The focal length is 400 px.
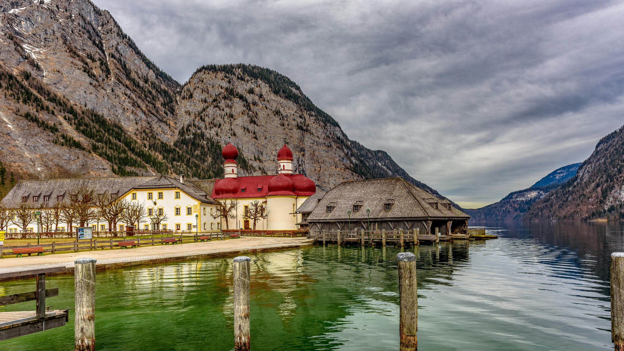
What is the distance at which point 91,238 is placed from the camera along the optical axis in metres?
46.8

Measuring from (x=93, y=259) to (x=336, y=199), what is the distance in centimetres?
5341

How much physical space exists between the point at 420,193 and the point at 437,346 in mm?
49977

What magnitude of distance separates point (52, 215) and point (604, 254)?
292ft

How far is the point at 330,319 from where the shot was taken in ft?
53.0

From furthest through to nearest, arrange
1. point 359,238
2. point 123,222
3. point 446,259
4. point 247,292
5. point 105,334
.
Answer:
point 123,222, point 359,238, point 446,259, point 105,334, point 247,292

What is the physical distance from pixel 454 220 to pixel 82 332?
5649 cm

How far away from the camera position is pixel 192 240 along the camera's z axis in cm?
5816

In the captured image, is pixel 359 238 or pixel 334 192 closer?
pixel 359 238

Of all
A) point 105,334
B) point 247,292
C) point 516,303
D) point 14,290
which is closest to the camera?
point 247,292

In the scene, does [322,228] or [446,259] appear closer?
[446,259]

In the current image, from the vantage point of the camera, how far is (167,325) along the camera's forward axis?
50.6ft

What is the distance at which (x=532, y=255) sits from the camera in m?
43.2

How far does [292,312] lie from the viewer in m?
17.2

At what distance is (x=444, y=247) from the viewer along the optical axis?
48.0 m

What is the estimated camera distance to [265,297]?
2028 centimetres

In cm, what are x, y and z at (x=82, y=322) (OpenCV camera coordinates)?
(-644, 413, 1112)

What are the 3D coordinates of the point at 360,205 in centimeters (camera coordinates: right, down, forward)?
(732, 453, 5969)

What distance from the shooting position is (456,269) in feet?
101

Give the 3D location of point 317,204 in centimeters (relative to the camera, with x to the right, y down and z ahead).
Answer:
(93, 481, 6481)

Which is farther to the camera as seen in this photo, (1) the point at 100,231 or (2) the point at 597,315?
(1) the point at 100,231

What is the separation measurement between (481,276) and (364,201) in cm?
3327

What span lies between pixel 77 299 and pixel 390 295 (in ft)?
47.8
